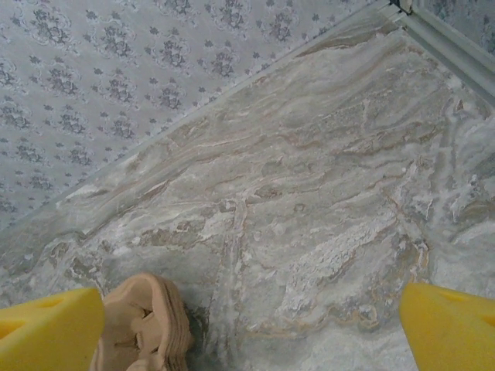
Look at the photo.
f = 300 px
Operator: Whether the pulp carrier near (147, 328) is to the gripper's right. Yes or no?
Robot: No
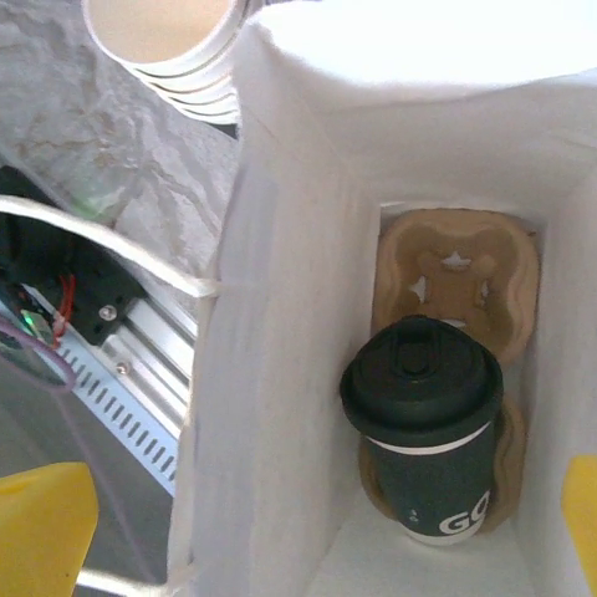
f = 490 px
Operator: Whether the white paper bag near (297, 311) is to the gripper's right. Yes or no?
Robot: No
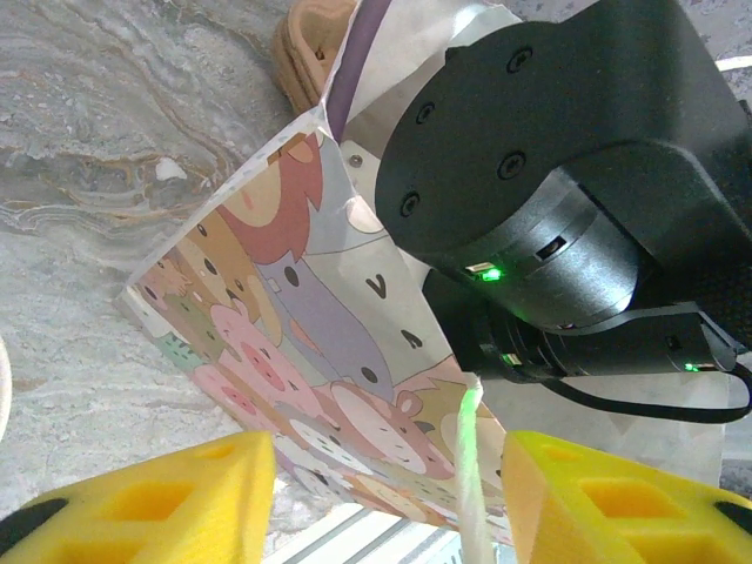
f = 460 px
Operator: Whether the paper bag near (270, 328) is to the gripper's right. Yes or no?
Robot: No
